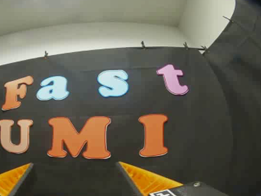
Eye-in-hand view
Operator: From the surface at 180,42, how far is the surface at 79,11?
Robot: Best guess: 1706 mm.
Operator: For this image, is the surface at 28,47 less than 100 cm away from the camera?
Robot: no
